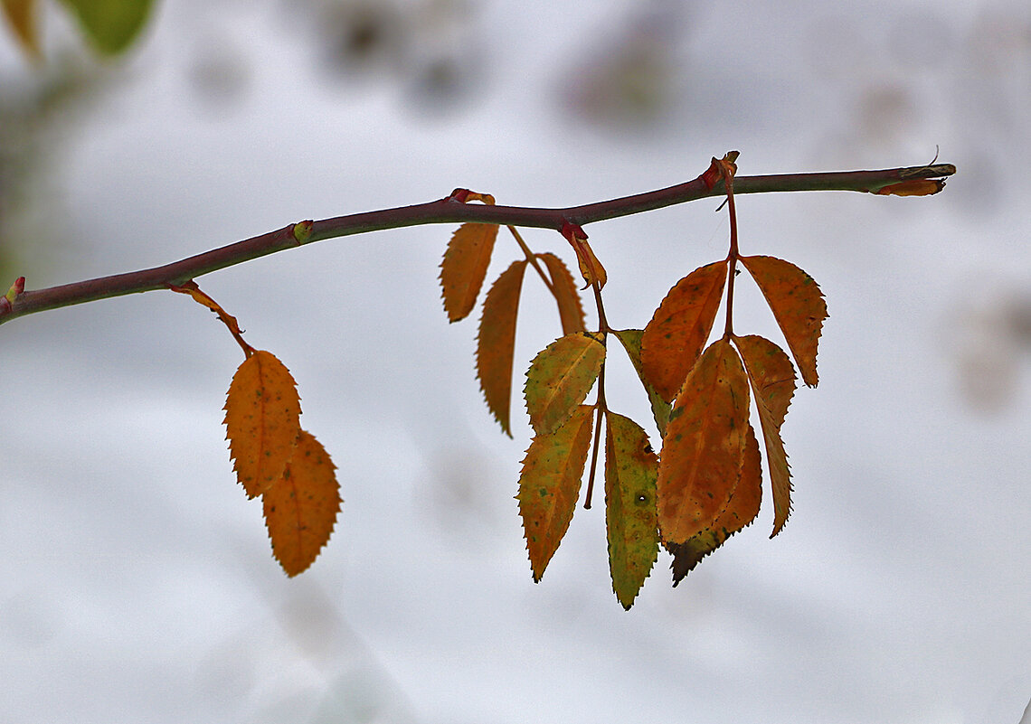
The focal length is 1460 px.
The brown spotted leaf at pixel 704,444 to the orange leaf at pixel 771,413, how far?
1.9 centimetres.
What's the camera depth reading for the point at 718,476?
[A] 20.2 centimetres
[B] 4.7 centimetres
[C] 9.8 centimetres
[A]
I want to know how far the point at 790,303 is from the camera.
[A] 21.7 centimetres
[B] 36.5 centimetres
[A]
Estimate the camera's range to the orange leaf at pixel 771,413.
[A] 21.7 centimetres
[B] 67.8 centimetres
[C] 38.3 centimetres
[A]
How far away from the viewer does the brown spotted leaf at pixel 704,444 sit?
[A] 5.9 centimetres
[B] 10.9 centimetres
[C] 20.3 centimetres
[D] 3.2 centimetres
[C]
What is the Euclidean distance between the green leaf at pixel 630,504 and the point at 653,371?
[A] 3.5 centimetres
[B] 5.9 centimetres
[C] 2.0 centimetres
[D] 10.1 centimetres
[C]
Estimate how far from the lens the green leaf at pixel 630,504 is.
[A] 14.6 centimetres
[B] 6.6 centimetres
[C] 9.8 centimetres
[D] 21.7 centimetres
[D]
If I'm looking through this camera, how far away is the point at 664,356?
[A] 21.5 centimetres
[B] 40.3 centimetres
[A]
